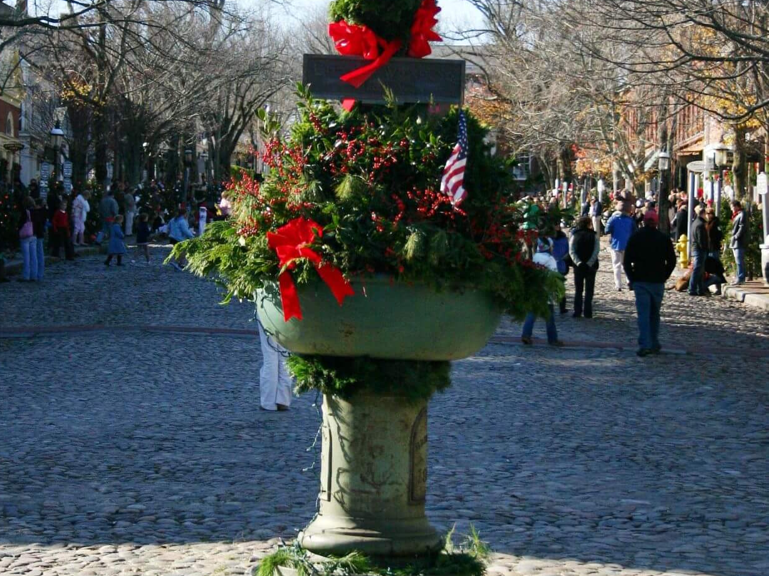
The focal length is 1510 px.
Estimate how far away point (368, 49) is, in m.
5.926
